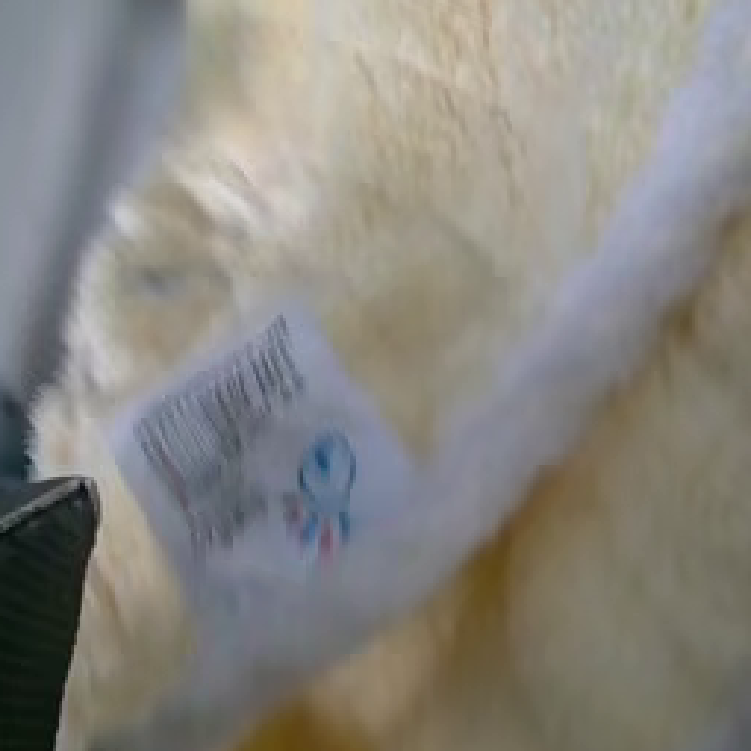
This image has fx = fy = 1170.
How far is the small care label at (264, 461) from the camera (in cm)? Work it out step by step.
Physical size: about 2.3 cm
Edge pixels: (156, 531), (367, 396)
Size in the image = sqrt((367 - 156)^2 + (531 - 396)^2) = 250 px
Distance from the camera = focal length * physical size / size in the image = 1170 * 2.3 / 250 = 10.8 cm
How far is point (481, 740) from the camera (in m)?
0.078
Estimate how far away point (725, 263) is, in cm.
7.2
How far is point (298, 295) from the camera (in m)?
0.120
